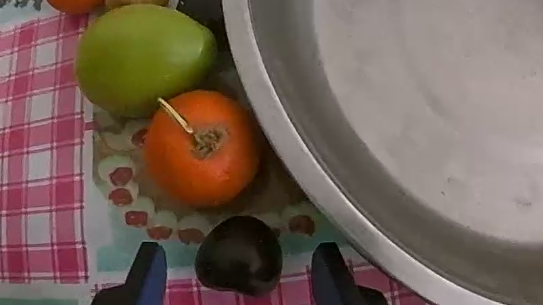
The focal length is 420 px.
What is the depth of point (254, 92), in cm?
11.5
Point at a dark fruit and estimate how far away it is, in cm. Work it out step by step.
Position in the image: (238, 257)
Edge pixels: (200, 246), (282, 262)
Size in the image = √((282 − 200)² + (262 − 246)²) = 84 px
Actual size ≈ 2.5 cm
Depth = focal length × actual size ÷ size in the image = 420 × 2.5 ÷ 84 = 12.5 cm
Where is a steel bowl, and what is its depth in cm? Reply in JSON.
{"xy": [471, 56], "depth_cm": 14.1}
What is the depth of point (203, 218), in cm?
14.1
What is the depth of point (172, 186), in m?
0.122
